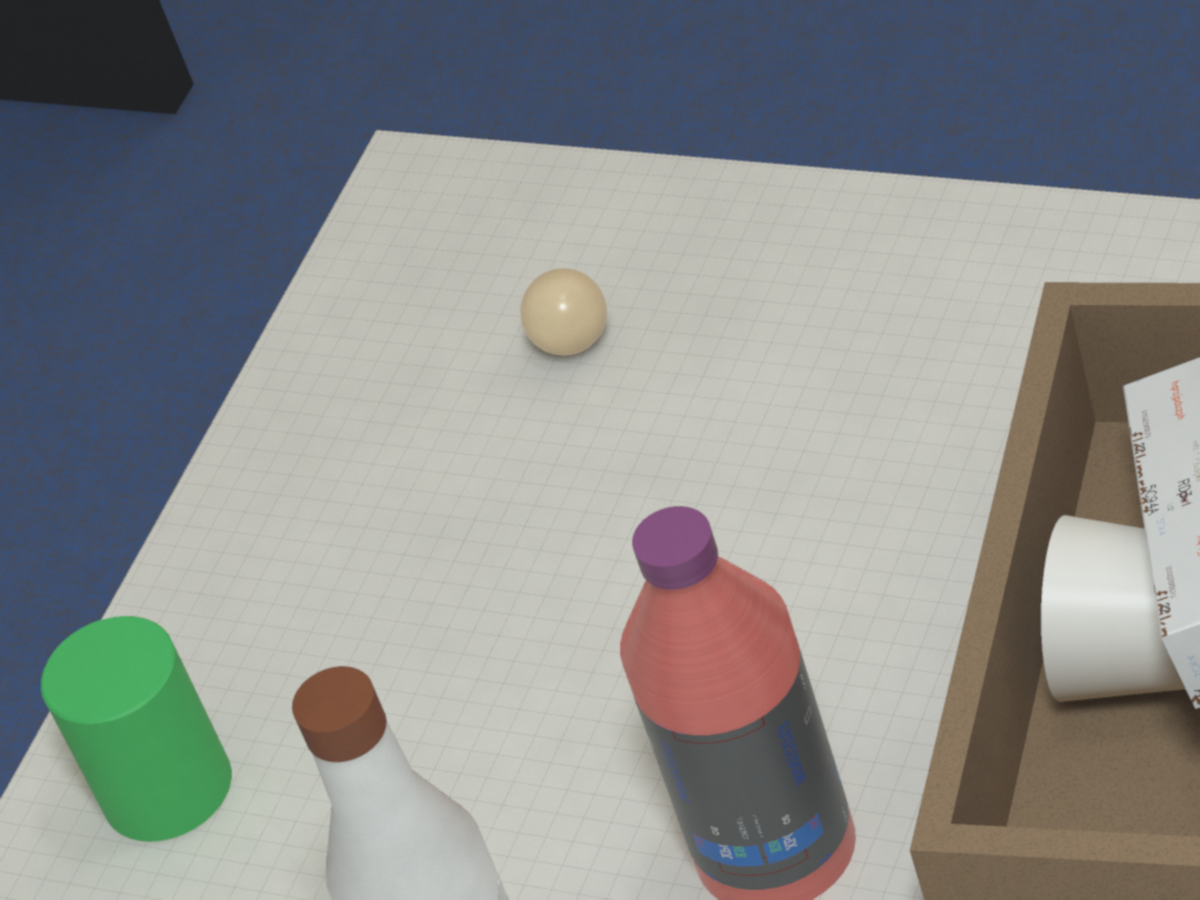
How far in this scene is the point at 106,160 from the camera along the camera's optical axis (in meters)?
3.13

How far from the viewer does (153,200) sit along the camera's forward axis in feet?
10.13

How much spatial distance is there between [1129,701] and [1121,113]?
1335 mm

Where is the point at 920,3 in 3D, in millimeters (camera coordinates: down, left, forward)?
(-338, -243, 3033)

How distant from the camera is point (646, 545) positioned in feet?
4.86

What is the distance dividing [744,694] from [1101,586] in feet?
0.54

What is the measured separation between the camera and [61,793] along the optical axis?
5.660ft

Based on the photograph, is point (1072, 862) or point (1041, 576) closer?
point (1072, 862)

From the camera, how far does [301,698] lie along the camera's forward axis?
55.53 inches

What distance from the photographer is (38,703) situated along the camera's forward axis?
274.7 cm

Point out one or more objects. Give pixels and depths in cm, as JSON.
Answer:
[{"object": "ball", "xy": [563, 311], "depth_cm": 180.9}]

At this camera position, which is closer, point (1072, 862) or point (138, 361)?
point (1072, 862)

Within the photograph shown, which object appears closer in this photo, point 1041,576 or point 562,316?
point 1041,576

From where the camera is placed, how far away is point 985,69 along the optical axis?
2.96 m

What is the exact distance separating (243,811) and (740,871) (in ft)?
0.78

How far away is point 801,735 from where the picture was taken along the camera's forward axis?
153.5 centimetres

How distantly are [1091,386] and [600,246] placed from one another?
28.0cm

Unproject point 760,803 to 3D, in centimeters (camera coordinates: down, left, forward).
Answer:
(13.6, -6.2, 154.2)
